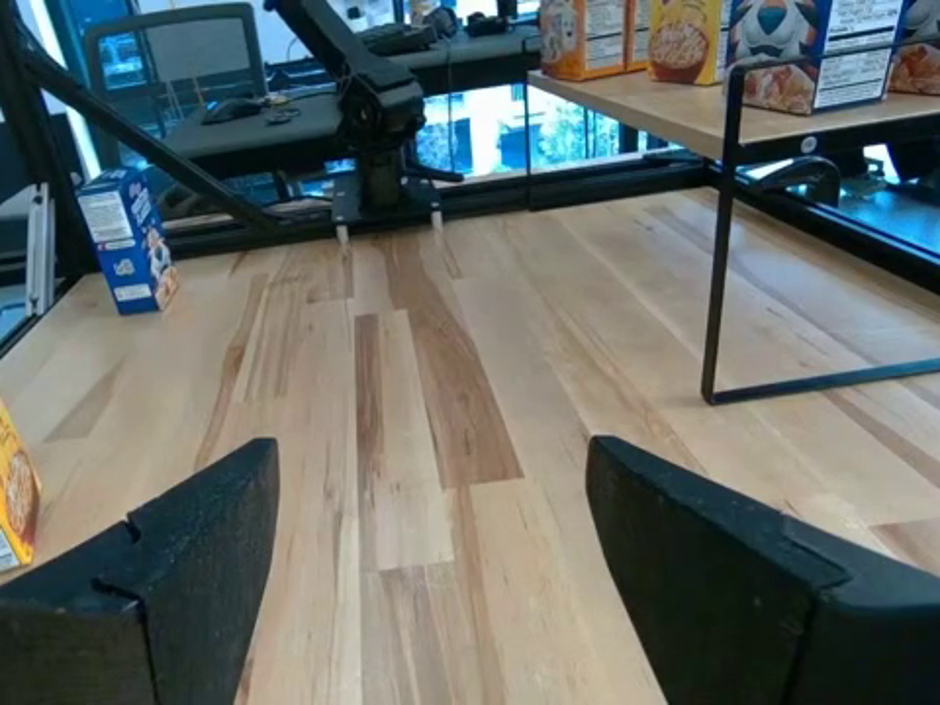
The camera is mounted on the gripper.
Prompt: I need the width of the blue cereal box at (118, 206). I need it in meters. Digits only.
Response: 0.063

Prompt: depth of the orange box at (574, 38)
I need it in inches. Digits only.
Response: 20.7

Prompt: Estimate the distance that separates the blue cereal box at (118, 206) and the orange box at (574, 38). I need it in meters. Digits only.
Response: 0.415

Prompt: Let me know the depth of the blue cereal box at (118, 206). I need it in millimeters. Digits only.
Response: 554

